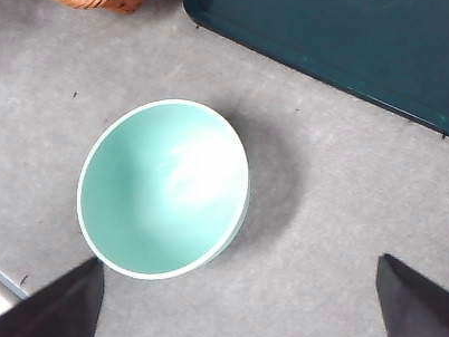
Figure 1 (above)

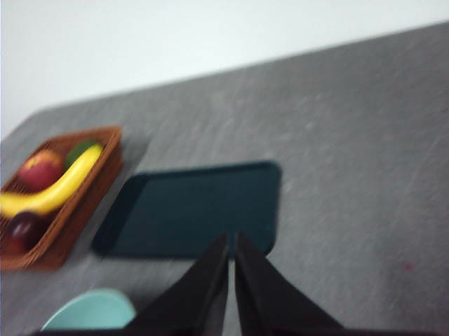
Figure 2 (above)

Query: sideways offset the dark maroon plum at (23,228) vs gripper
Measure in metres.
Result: 0.29 m left
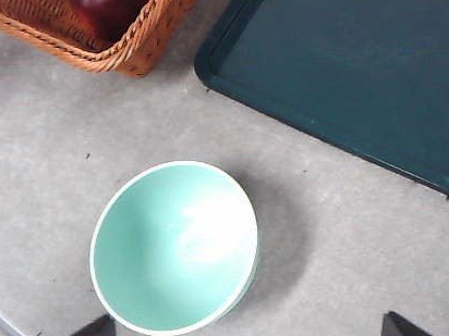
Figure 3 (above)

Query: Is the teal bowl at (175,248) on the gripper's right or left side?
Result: Left
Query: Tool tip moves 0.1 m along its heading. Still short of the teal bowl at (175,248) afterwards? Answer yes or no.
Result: Yes
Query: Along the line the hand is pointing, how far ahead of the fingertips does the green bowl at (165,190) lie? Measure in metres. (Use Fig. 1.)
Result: Approx. 0.25 m
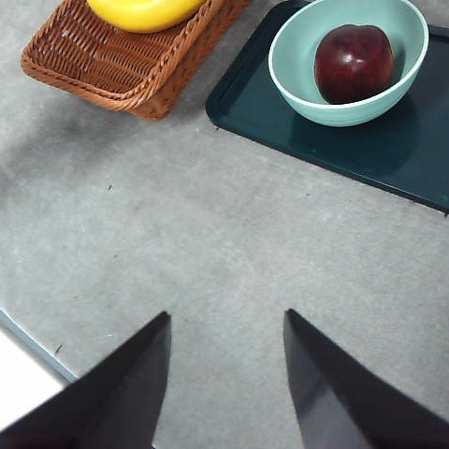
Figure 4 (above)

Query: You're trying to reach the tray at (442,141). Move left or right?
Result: Right
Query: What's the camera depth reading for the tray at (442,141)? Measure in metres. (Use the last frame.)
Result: Approx. 0.33 m
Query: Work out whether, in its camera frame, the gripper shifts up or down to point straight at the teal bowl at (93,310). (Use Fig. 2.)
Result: Down
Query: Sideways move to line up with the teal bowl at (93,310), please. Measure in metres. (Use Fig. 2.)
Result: 0.15 m left
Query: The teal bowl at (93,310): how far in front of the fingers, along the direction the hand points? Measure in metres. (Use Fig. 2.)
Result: Approx. 0.16 m
